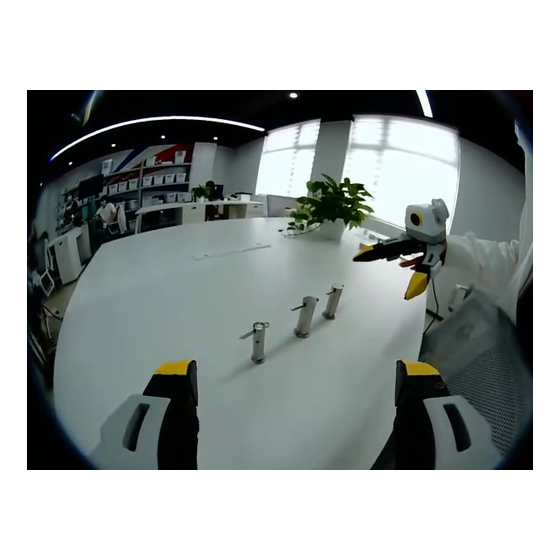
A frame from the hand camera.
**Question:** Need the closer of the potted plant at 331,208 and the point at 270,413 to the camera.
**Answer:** point at 270,413

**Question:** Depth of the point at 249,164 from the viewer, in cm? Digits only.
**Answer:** 406.4

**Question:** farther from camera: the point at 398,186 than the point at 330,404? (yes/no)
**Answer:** yes

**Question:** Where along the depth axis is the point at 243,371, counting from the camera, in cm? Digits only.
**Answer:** 19.6

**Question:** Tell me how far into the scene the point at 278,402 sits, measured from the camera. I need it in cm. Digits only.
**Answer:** 16.3

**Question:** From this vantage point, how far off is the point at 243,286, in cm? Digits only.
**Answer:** 38.1

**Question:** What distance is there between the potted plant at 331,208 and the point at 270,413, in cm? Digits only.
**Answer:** 86.9

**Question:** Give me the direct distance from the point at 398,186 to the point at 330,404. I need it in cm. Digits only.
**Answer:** 268.5

